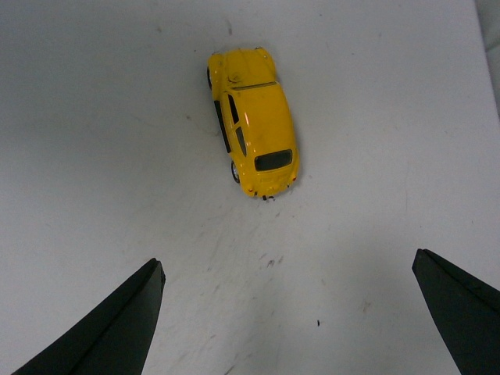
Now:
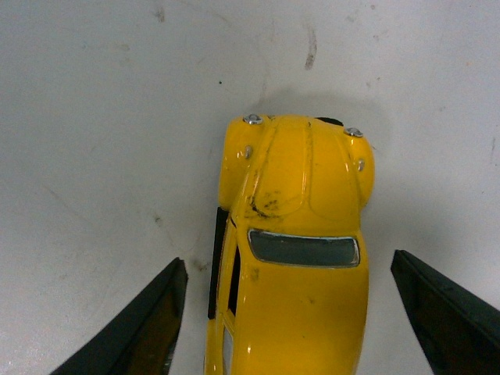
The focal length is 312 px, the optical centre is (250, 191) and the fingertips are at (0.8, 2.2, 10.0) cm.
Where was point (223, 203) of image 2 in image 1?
[216, 93]
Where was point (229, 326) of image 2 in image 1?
[238, 128]
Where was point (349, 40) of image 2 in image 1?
[244, 18]
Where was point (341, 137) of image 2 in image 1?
[254, 50]
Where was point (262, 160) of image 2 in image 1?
[226, 63]
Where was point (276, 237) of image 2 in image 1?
[242, 87]
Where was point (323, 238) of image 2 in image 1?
[261, 83]
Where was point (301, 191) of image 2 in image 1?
[245, 69]
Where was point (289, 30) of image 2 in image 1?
[216, 21]
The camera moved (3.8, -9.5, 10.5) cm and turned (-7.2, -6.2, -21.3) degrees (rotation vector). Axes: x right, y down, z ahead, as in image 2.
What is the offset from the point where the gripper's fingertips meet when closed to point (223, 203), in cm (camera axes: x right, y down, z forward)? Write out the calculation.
Same point in image 1: (216, 93)
Lens distortion: small
Corrected for the turn = (216, 93) rotated by (7.2, 6.2, 21.3) degrees = (296, 49)
Parallax in y = 49 - 203 = -154 px
Pixels from centre = 49 - 191 = -142 px
Depth = (focal length * move down - pixels from centre * move ahead) / parallax = (312 * (-9.5) - (-142) * 10.5) / (-154) = (-2964 - (-1491)) / (-154) = -1473 / (-154) = 9.6 cm
Right of the camera = (x - centre x) * depth / focal length = (223 - 250) * 9.6 / 312 = -0.8 cm
Down from the camera = (y - centre y) * depth / focal length = (203 - 191) * 9.6 / 312 = 0.4 cm
Offset = (right, down, depth) - fingertips = (-0.8, 0.4, 9.6) - (0.8, 2.2, 10.0) = (-1.6, -1.8, -0.4) cm
Between the fingers? no
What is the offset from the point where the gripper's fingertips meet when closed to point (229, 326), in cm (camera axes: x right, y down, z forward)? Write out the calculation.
Same point in image 1: (238, 128)
Lens distortion: small
Corrected for the turn = (238, 128) rotated by (7.2, 6.2, 21.3) degrees = (303, 93)
Parallax in y = 93 - 326 = -233 px
Pixels from centre = 93 - 191 = -98 px
Depth = (focal length * move down - pixels from centre * move ahead) / parallax = (312 * (-9.5) - (-98) * 10.5) / (-233) = (-2964 - (-1029)) / (-233) = -1935 / (-233) = 8.3 cm
Right of the camera = (x - centre x) * depth / focal length = (229 - 250) * 8.3 / 312 = -0.6 cm
Down from the camera = (y - centre y) * depth / focal length = (326 - 191) * 8.3 / 312 = 3.6 cm
Offset = (right, down, depth) - fingertips = (-0.6, 3.6, 8.3) - (0.8, 2.2, 10.0) = (-1.4, 1.4, -1.7) cm
Between the fingers? yes
